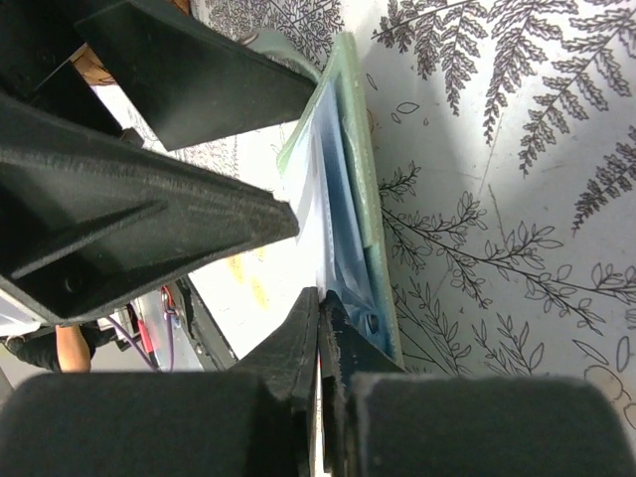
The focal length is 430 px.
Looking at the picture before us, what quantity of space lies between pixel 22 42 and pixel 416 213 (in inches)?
5.55

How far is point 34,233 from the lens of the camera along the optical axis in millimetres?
123

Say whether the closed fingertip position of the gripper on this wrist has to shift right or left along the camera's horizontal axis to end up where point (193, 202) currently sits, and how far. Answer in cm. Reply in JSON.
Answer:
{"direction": "left", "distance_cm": 3.3}

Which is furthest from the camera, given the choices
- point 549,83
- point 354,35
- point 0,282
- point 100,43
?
point 100,43

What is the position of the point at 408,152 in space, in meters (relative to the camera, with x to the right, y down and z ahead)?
(0.029, -0.027, 0.137)

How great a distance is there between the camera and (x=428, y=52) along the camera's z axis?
11.9 centimetres

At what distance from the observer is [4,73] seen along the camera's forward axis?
0.13 meters

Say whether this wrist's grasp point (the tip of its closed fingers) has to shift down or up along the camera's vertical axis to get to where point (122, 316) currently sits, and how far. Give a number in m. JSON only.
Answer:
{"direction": "down", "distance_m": 0.241}

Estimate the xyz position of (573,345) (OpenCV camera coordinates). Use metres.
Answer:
(0.065, 0.027, 0.108)

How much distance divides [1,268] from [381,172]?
0.12 m

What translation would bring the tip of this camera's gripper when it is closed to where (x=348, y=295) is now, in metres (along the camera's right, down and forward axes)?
(0.008, -0.004, -0.027)

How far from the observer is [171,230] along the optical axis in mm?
121

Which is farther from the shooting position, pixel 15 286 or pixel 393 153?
pixel 393 153

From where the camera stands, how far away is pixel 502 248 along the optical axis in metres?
0.12

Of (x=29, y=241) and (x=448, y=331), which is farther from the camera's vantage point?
(x=448, y=331)

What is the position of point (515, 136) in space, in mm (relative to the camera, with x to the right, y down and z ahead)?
(49, -25, 105)

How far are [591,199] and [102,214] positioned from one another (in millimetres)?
122

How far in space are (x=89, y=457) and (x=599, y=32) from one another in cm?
10.6

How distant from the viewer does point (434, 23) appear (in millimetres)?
115

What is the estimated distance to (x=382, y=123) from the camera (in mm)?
143

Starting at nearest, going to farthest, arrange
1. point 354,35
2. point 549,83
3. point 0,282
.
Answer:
point 549,83, point 0,282, point 354,35

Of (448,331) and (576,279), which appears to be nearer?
(576,279)

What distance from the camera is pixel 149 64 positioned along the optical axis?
0.17 m

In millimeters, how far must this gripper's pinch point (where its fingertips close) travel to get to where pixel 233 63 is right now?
91

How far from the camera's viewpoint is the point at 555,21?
3.55 inches

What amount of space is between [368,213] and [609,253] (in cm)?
5.9

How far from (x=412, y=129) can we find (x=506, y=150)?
3.3 centimetres
